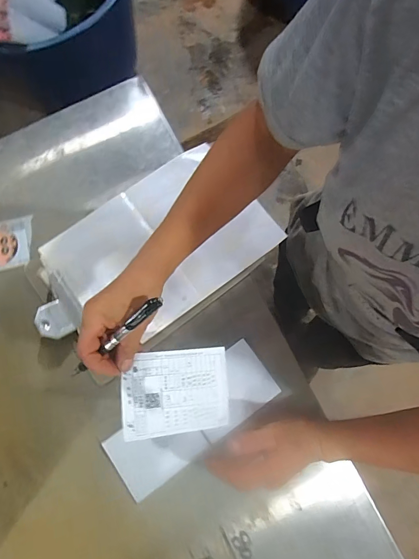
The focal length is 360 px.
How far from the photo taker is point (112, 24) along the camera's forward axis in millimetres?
1108

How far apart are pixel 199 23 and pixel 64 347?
1.521m

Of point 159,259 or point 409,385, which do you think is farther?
point 409,385

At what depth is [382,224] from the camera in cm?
31.9

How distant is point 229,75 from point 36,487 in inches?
59.07

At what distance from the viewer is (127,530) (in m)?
0.493

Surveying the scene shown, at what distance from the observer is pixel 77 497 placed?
0.505m

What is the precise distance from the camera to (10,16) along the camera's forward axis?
0.942 m

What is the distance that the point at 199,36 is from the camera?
1.492 m

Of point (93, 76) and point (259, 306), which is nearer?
point (259, 306)

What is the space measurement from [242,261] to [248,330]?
10.6 cm

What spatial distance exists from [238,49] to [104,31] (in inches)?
23.71

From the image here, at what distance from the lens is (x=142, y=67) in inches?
57.19

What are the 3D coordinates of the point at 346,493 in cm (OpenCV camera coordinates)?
(18.9, 29.6, 50.2)

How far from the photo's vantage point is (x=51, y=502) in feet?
1.656

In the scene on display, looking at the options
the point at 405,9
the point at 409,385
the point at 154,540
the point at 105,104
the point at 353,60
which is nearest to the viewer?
the point at 405,9

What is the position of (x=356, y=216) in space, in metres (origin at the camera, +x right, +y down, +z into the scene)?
(0.140, -0.060, 0.343)

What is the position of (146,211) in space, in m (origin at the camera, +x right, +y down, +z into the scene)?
(-0.103, -0.111, 0.586)

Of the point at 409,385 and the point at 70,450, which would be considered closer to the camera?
the point at 70,450

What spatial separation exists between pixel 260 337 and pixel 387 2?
0.421 meters

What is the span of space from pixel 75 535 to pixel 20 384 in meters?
0.220

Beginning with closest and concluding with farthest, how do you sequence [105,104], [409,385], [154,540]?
1. [154,540]
2. [105,104]
3. [409,385]

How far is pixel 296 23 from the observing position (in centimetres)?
30.7
